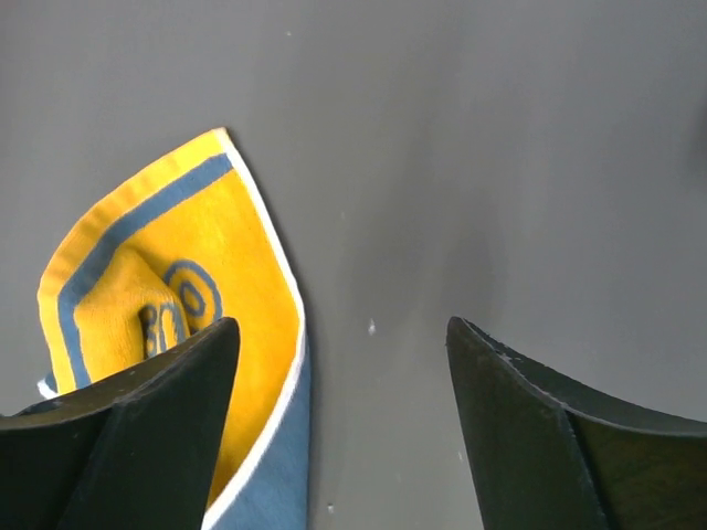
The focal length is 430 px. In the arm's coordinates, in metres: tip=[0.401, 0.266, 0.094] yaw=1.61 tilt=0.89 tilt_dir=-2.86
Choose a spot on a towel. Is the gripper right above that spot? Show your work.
Towel: pixel (178, 253)
Going straight down, the gripper lands at: (384, 306)
Gap right in the image ≈ -0.118 m
Gap up in the image ≈ 0.026 m
Image right, in the arm's axes = (cos(yaw), sin(yaw)) = (cos(1.61), sin(1.61)) = (-0.039, 0.999)
Image up, in the arm's axes = (-sin(yaw), cos(yaw)) = (-0.999, -0.039)
Move = gap right * image right + gap up * image up = -0.118 * (-0.039, 0.999) + 0.026 * (-0.999, -0.039) = (-0.021, -0.119) m
Target = tip + move = (0.401, 0.266) + (-0.021, -0.119) = (0.380, 0.147) m
Length of the move = sqrt((-0.021)^2 + (-0.119)^2) = 0.121 m
Lined up (within 0.02 m)? 0.121 >= 0.02, so no
